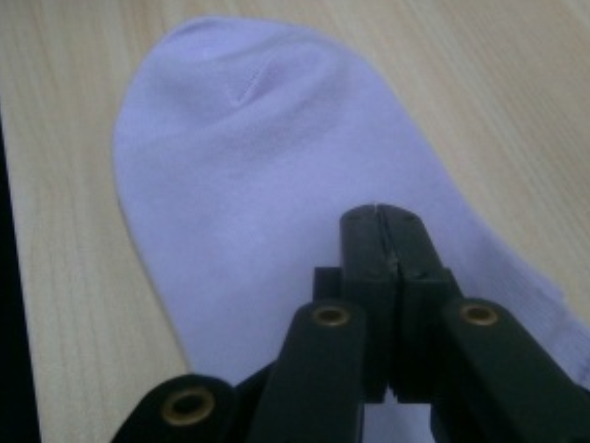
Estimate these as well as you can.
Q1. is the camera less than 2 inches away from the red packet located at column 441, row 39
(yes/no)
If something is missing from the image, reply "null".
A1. null

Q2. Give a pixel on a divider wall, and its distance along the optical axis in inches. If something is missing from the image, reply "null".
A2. null

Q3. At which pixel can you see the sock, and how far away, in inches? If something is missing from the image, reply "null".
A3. column 280, row 158, 5.2 inches

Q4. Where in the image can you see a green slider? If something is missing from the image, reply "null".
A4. null

